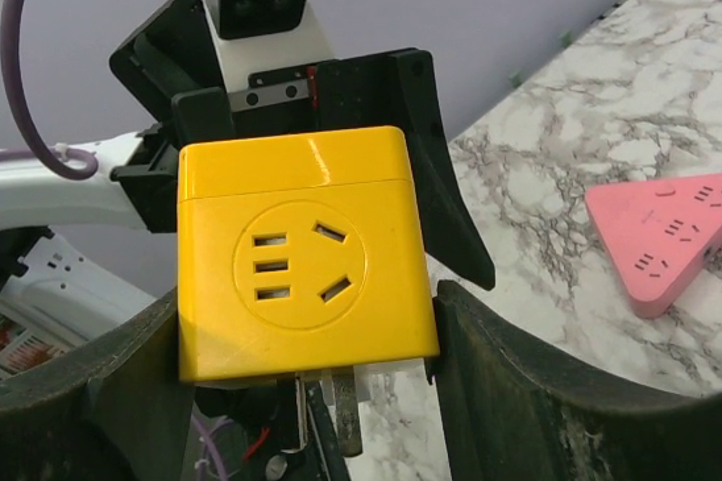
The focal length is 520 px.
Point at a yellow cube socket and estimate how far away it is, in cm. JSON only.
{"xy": [303, 268], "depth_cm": 11.8}
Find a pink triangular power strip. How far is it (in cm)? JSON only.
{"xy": [660, 228], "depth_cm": 45.2}
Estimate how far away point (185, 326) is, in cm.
11.4
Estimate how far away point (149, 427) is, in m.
0.095
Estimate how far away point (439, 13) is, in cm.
78.3
